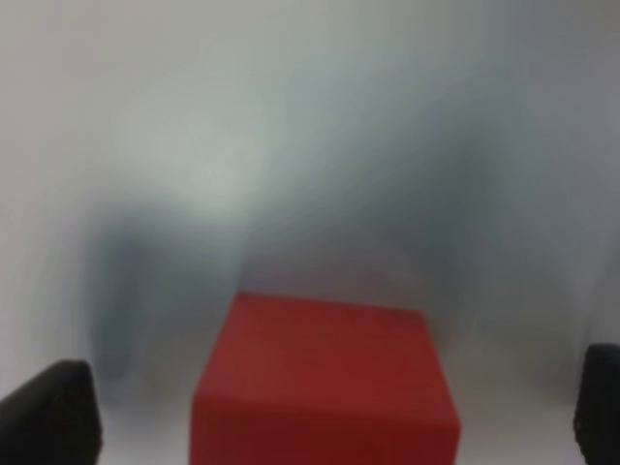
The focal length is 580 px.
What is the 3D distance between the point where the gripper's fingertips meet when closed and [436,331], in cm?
2.5

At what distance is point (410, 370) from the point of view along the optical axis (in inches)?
3.93

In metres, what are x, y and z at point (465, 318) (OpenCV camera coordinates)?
(0.033, 0.017, 0.122)

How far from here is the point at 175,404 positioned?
0.130m

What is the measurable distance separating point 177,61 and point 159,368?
0.211 feet

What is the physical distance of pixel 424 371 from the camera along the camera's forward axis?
0.100 meters

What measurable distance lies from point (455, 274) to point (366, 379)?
0.035m

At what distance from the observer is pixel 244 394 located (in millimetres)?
88

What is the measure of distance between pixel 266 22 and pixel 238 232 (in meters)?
0.041

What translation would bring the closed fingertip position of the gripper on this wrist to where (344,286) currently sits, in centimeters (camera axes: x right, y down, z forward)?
(0.3, -2.0, 0.2)

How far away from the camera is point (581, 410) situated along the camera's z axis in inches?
4.64

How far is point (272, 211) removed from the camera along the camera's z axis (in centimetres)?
11.8

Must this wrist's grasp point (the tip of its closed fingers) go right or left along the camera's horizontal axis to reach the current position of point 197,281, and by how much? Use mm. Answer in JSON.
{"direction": "left", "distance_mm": 28}

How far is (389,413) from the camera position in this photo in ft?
0.286

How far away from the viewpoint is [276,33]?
0.109m

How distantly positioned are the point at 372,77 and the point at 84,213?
64 millimetres

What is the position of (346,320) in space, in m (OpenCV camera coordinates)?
(0.008, 0.017, 0.117)

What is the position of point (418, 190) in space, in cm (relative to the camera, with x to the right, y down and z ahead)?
(2.2, -0.9, 11.5)

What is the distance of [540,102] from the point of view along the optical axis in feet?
0.362

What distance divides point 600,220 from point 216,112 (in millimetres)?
78
